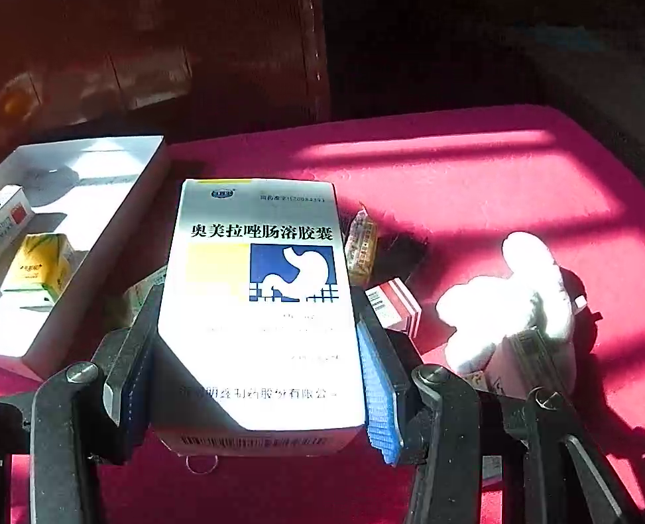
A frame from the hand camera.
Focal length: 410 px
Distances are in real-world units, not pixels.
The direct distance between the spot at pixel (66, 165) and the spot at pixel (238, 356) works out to 50 cm.
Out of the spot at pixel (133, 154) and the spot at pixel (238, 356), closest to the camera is the spot at pixel (238, 356).
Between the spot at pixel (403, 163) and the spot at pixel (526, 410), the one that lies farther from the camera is the spot at pixel (403, 163).
